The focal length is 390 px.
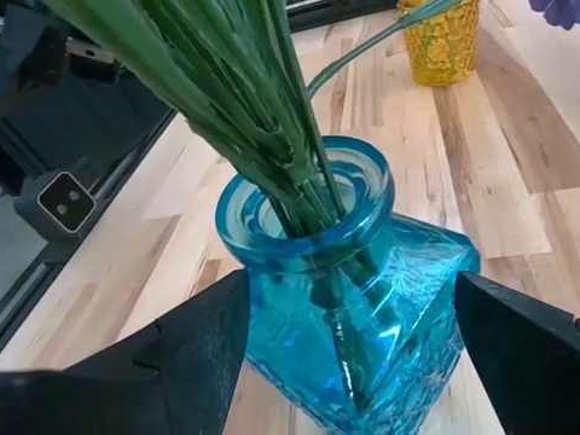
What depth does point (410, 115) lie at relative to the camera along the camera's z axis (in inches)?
13.54

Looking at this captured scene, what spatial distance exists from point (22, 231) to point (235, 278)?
2663 millimetres

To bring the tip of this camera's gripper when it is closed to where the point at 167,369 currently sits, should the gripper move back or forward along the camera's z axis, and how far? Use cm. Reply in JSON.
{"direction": "back", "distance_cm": 4.6}

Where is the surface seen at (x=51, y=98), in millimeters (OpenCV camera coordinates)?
(-1275, -639, 2192)

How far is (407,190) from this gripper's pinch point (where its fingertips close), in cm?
18.1

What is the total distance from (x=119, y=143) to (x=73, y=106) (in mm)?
319

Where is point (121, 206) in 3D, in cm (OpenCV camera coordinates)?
(-15.9, -1.1, 38.5)

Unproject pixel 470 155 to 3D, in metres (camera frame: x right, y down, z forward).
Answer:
(0.134, -0.046, 0.279)

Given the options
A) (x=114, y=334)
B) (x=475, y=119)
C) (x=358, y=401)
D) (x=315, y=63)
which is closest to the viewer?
(x=358, y=401)

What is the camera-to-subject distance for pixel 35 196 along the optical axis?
32.9 centimetres

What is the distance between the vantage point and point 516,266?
20.1cm

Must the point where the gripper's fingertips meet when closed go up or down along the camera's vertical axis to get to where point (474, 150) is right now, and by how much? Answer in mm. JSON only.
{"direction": "up", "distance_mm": 69}

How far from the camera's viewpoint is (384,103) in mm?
374

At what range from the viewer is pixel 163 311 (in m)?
0.262

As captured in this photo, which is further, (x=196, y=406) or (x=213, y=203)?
(x=213, y=203)

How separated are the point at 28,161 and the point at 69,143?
0.222 meters

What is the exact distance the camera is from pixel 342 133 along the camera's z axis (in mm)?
357

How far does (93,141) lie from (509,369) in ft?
8.724

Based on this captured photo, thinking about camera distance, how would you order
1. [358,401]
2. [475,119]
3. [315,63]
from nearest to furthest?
[358,401]
[475,119]
[315,63]

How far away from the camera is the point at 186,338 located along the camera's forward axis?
0.068 meters

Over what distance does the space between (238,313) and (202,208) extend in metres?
0.253

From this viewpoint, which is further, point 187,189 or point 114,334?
point 187,189

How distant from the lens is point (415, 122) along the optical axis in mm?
334

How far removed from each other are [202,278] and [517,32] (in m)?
0.408

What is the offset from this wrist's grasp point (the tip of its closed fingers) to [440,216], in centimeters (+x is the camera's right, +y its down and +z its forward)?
(7.7, -1.9, 13.6)

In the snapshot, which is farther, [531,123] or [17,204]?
[17,204]

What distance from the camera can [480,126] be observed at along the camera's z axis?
0.301 m
